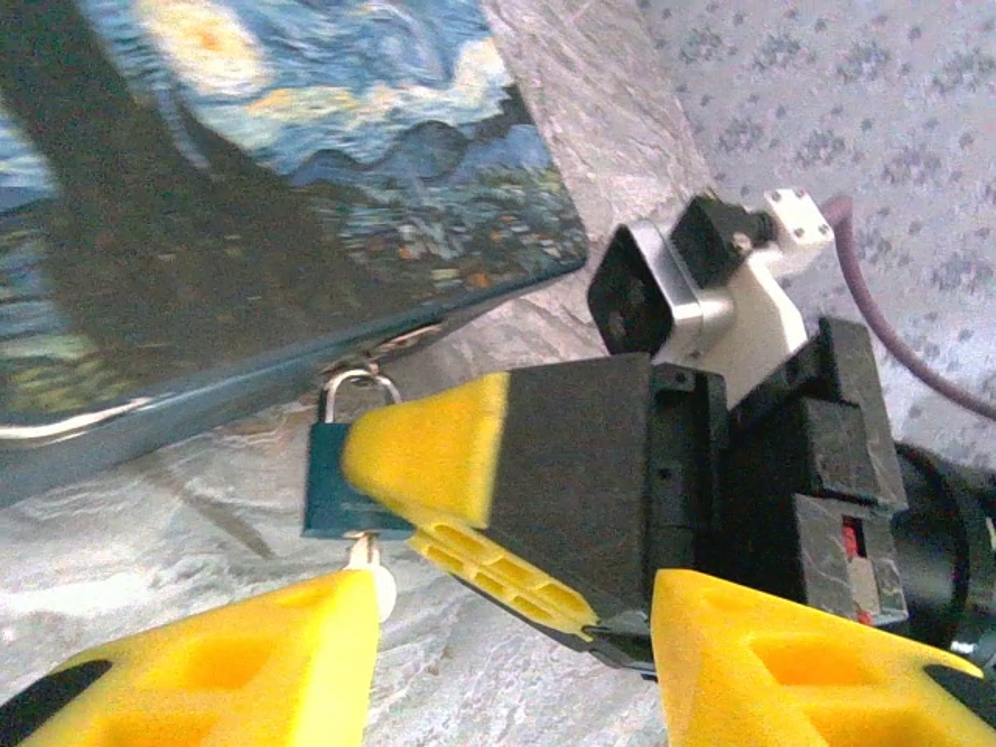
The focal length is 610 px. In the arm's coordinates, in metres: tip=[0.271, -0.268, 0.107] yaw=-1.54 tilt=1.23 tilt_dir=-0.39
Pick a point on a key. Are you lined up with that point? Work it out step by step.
Key: at (363, 550)
Going straight down, the gripper lands at: (425, 616)
Error right in the image ≈ 0.005 m (as if seen from straight overhead; perspective puts the point's pixel left of the landing spot)
Error up in the image ≈ 0.017 m
Image right, in the arm's axes = (cos(yaw), sin(yaw)) = (cos(-1.54), sin(-1.54)) = (0.031, -1.000)
Image up, in the arm's axes = (-sin(yaw), cos(yaw)) = (1.000, 0.031)
Move = error right × image right + error up × image up = 0.005 × (0.031, -1.000) + 0.017 × (1.000, 0.031) = (0.017, -0.004) m
New position = tip + move = (0.271, -0.268) + (0.017, -0.004) = (0.288, -0.272) m
Length of the move = √(0.017² + (-0.004)²) = 0.017 m
Lined up (within 0.02 m)? 0.017 < 0.02, so yes
